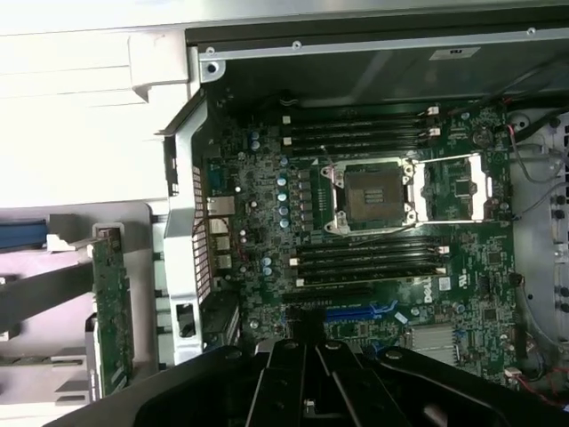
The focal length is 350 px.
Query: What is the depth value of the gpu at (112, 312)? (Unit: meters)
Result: It's roughly 0.310 m from the lens.
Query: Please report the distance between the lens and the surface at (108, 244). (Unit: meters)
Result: I'd estimate 0.308 m.
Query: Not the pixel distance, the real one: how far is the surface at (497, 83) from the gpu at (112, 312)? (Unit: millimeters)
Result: Around 398 mm.
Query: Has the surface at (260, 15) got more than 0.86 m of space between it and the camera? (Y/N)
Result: N
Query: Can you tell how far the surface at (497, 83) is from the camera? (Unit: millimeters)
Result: Somewhere near 307 mm.
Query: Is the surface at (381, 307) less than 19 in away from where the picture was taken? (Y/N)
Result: Y
